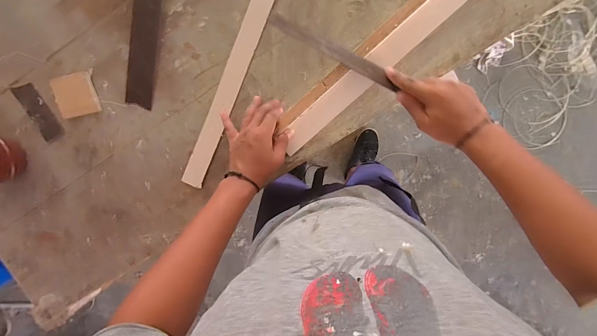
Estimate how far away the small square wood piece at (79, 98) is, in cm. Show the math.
Endpoints: (69, 74), (81, 116)
Real size ≈ 7.9 cm
Size in the image = √((81 − 69)² + (116 − 74)²) = 44 px
Focal length ≈ 290 px
Distance from the camera = focal length × real size ÷ size in the image = 290 × 7.9 ÷ 44 = 52.1 cm
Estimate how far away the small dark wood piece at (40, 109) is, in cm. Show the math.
Endpoints: (20, 85), (57, 139)
Real size ≈ 12.0 cm
Size in the image = √((57 − 20)² + (139 − 85)²) = 65 px
Distance from the camera = focal length × real size ÷ size in the image = 290 × 12.0 ÷ 65 = 53.5 cm
